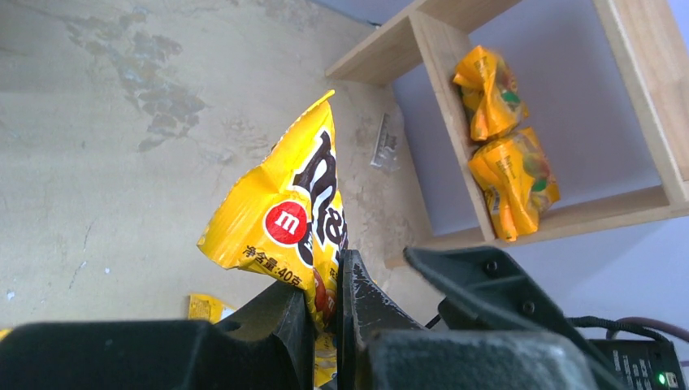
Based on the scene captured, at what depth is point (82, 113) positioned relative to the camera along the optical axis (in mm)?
375

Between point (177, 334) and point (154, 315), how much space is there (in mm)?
406

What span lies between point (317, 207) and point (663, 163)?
0.44 meters

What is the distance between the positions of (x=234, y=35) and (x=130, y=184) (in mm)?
298

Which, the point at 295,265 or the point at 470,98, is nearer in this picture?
the point at 295,265

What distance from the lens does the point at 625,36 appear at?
1.253ft

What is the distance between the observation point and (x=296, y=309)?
0.276ft

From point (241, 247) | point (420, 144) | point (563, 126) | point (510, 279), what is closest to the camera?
point (241, 247)

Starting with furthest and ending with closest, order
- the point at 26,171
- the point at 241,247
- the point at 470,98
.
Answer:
1. the point at 470,98
2. the point at 26,171
3. the point at 241,247

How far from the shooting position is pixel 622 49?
380 millimetres

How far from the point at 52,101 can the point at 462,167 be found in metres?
0.51

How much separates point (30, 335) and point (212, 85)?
1.716ft

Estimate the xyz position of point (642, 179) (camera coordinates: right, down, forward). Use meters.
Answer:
(0.496, -0.031, 0.585)

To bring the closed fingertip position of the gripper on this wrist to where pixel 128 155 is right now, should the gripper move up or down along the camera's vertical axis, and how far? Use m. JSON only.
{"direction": "up", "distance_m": 0.074}

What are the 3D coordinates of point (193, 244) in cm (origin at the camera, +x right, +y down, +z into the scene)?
(-18.8, 5.6, 42.0)

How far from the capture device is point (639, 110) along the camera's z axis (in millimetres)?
380

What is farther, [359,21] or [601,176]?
[359,21]

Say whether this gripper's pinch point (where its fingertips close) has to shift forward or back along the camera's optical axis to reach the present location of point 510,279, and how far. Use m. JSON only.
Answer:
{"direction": "forward", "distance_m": 0.047}

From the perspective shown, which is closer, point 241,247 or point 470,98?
point 241,247

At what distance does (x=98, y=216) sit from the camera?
1.181ft

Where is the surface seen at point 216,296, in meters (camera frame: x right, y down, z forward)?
(-0.162, 0.119, 0.422)

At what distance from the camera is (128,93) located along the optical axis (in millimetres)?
414

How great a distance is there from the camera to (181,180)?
1.412 ft

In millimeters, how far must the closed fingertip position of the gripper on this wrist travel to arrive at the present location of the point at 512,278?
113

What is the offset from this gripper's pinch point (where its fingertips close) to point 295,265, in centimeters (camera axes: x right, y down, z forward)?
(-0.7, -0.7, -5.5)

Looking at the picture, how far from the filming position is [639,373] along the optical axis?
0.21 m

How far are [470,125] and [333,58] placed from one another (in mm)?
334
